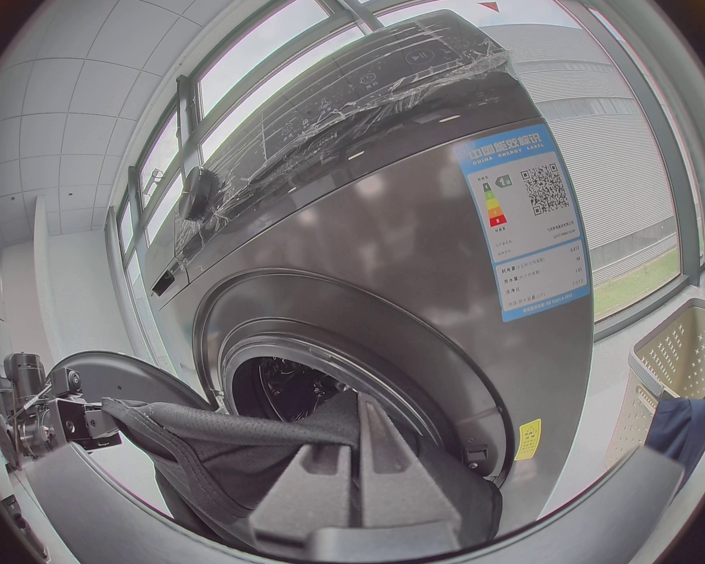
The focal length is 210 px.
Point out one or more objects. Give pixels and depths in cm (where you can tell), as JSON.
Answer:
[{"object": "beige laundry basket", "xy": [681, 354]}, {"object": "blue garment", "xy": [688, 424]}, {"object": "blue-bordered energy label", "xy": [527, 219], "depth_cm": 9.2}, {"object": "small yellow sticker", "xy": [530, 439]}]

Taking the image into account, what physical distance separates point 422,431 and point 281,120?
284 millimetres

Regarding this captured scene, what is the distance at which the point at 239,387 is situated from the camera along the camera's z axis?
0.889 feet

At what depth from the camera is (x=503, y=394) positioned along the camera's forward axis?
0.12m

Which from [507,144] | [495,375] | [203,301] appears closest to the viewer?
[507,144]

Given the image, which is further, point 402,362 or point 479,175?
point 402,362

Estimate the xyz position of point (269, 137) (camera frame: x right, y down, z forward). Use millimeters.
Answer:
(-66, -115, 135)

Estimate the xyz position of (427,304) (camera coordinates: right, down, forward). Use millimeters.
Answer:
(47, 14, 125)

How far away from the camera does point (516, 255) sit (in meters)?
0.10

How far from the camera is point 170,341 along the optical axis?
302 millimetres

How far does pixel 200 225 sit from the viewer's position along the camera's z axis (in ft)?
0.59

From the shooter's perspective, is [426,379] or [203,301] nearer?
[426,379]

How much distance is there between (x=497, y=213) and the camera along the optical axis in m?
0.10

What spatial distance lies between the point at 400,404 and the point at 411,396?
1.3 centimetres

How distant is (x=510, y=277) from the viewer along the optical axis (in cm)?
10.2

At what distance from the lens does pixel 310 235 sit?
143 millimetres

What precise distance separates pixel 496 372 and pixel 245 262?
21.9cm

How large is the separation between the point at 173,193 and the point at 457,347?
7.114ft
